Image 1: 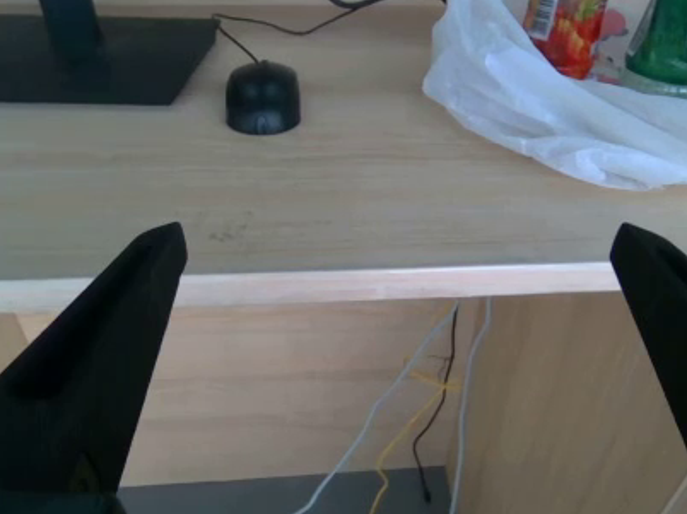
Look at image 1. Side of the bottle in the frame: right.
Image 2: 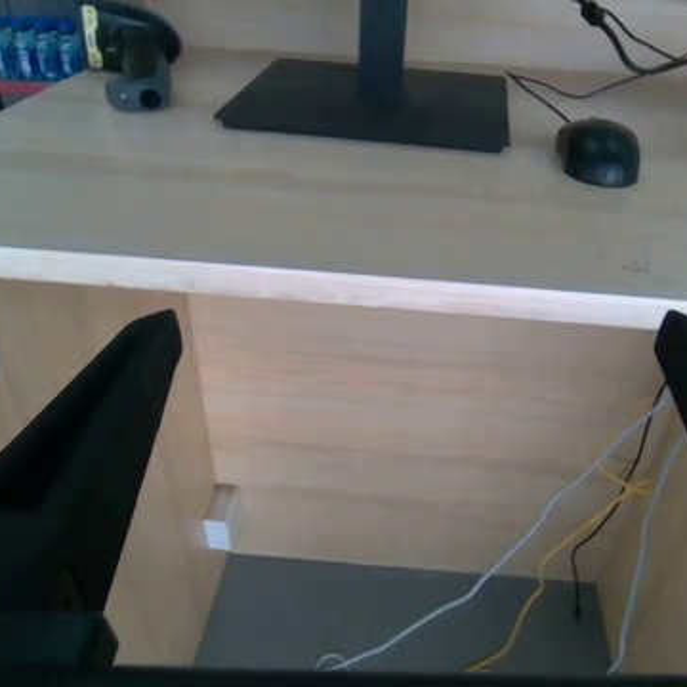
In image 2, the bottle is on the left.
